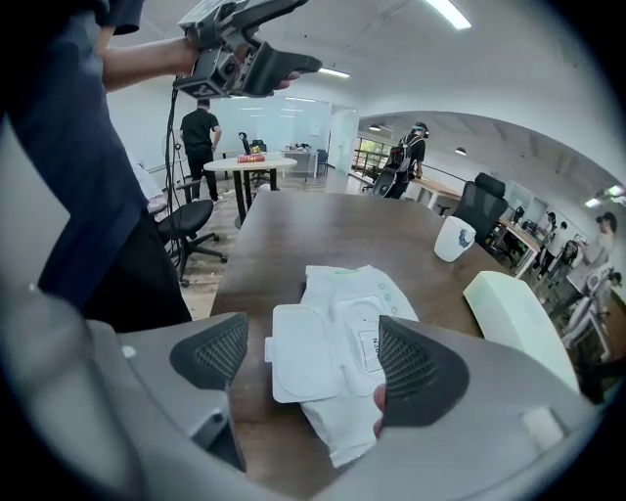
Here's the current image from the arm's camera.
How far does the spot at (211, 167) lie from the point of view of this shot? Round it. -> Roughly 107 centimetres
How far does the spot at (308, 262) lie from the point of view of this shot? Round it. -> Roughly 25 centimetres
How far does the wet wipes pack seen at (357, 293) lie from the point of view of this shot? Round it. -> Roughly 17 centimetres
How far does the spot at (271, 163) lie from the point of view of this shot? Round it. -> Roughly 123 centimetres
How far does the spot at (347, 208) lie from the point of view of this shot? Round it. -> Roughly 47 centimetres
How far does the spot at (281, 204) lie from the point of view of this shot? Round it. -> Roughly 45 centimetres
